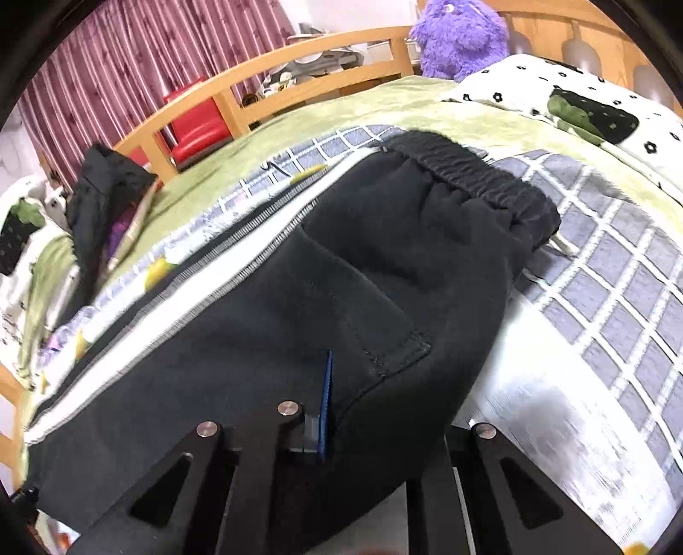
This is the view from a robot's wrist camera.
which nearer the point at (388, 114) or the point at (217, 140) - The point at (388, 114)
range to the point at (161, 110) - 505 mm
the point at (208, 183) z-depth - 504 mm
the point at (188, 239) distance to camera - 307 mm
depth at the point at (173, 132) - 1339 mm
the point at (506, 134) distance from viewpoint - 309 mm
